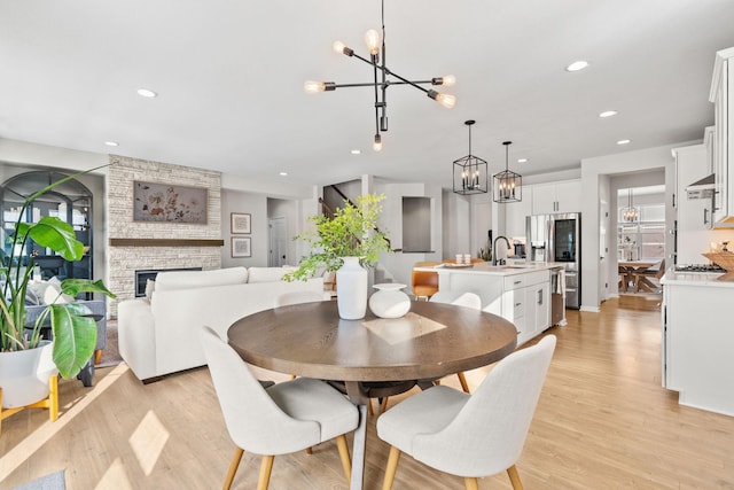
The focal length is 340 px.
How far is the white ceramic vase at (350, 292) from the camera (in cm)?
175.0
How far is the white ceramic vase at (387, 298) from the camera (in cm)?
176.8
